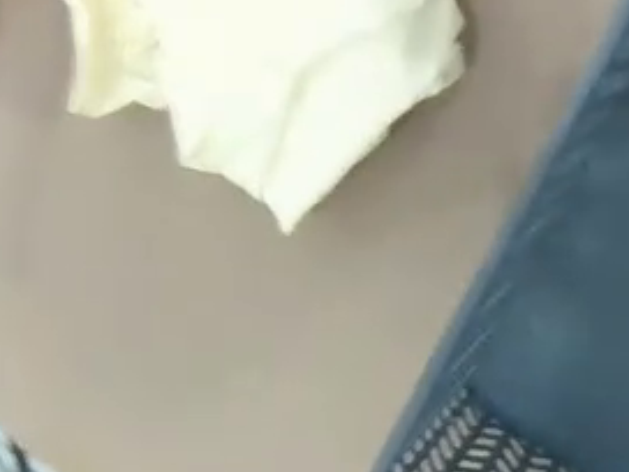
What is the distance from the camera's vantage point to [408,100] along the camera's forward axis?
38.4cm

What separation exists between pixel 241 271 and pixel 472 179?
15.7cm

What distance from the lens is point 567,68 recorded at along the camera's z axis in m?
0.400

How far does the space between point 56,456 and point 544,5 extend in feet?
1.616

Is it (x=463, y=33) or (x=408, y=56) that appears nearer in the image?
(x=408, y=56)

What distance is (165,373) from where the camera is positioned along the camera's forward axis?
1.836 ft

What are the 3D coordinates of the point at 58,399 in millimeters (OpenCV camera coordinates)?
(-197, 120, 615)

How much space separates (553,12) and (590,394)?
202 millimetres

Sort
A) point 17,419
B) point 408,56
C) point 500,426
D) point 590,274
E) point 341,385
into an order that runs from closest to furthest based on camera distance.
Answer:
point 408,56
point 590,274
point 500,426
point 341,385
point 17,419

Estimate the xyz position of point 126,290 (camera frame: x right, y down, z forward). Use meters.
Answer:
(-0.127, 0.035, 0.558)

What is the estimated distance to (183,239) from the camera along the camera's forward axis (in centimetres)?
52.6

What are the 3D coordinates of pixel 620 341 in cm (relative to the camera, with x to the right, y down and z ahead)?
(15.9, 5.3, 41.5)

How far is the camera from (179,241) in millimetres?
528

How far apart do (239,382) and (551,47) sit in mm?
284

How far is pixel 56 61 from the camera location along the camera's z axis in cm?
53.9

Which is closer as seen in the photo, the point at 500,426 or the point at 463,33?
the point at 463,33

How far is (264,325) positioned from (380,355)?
0.077 metres

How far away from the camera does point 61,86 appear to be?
54.2 centimetres

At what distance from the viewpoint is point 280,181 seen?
44.3cm

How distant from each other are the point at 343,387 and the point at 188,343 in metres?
0.111

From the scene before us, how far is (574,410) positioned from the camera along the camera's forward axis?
43.6 cm

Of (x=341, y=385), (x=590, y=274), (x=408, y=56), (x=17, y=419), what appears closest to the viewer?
(x=408, y=56)

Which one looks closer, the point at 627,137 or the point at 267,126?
the point at 627,137
